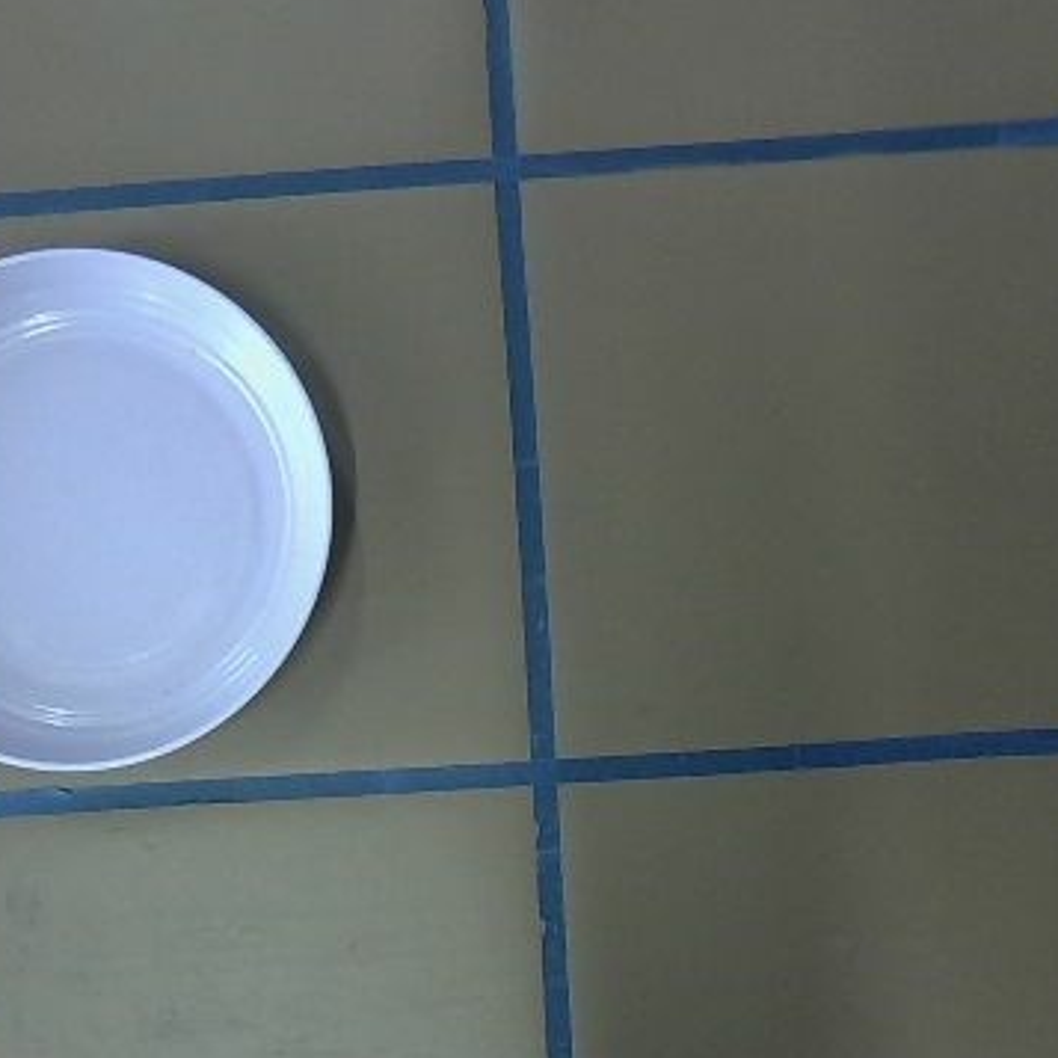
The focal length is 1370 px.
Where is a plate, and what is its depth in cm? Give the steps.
Location: (72, 496)
Endpoints: (72, 250), (72, 769)
Apparent size = 769 - 250 = 519 px
Actual size ≈ 19.9 cm
Distance from the camera = focal length × actual size / apparent size = 1370 × 19.9 / 519 = 52.5 cm
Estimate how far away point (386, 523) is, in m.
0.54
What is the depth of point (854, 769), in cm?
53.3
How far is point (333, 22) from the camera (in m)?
0.55
